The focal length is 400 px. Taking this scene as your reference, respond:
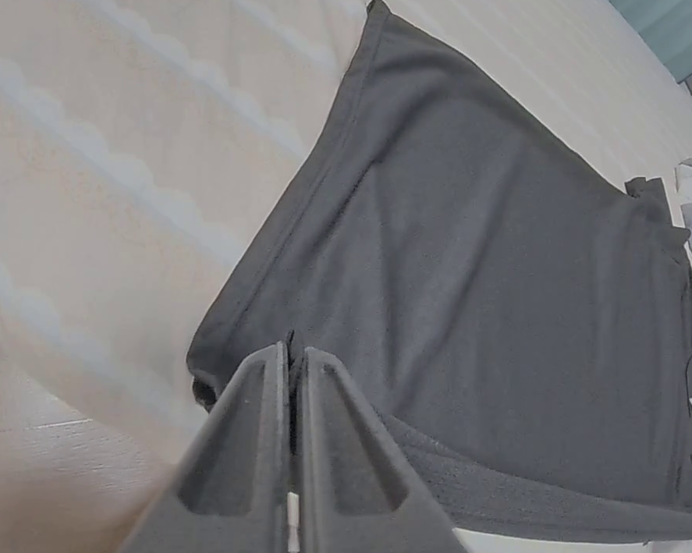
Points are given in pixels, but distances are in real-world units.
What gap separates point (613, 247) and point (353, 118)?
332 mm

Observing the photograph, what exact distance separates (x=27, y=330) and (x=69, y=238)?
46 mm

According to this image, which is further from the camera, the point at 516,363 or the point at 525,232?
the point at 525,232

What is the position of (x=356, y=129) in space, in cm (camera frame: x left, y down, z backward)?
(-0.8, -9.3, -24.8)

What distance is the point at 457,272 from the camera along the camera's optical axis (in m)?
0.266

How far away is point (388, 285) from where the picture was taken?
234 mm

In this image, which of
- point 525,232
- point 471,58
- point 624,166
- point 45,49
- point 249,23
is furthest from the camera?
point 624,166

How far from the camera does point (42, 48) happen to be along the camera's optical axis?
151mm

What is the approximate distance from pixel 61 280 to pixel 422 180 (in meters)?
0.221

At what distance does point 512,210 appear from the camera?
0.318 m

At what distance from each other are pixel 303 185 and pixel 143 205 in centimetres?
8.8

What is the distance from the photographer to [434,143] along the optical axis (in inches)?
11.35

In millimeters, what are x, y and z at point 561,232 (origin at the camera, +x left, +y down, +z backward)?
(-196, -31, -352)

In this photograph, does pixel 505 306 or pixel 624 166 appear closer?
pixel 505 306

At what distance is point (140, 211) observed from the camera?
171 millimetres

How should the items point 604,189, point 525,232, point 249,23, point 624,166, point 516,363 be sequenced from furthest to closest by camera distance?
point 624,166 > point 604,189 > point 525,232 > point 516,363 > point 249,23

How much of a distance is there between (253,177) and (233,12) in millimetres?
125

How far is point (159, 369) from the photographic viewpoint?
0.560 ft

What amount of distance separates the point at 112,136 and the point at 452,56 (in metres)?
0.293

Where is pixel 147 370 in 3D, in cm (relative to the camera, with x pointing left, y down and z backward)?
(8.5, 4.5, -16.9)

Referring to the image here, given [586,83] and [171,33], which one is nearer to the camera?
[171,33]

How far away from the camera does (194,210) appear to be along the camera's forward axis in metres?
0.186

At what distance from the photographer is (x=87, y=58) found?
6.48 inches
